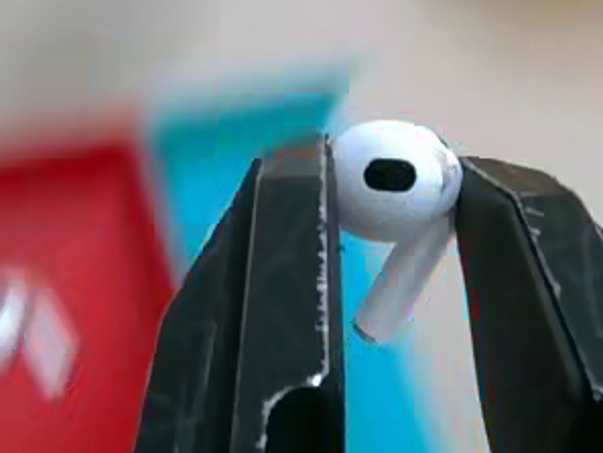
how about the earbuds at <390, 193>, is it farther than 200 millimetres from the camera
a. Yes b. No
b
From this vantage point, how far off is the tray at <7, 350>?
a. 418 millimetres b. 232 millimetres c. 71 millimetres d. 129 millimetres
b
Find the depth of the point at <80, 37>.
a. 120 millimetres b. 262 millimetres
b
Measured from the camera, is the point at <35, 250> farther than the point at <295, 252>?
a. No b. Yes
b
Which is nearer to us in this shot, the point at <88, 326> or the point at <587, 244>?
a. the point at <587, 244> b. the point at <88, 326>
a
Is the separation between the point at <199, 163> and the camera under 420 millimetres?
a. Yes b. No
a
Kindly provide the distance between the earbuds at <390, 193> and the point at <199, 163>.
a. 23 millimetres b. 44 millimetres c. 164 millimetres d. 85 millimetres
c
